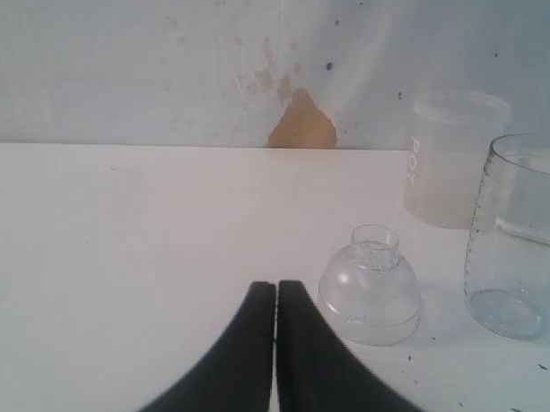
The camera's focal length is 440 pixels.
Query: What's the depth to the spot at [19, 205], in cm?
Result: 56.7
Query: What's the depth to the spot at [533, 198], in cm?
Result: 32.9
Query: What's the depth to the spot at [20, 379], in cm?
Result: 33.7
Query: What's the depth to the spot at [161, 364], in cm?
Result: 35.2
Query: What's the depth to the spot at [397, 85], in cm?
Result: 69.6
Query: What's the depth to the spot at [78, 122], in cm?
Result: 72.7
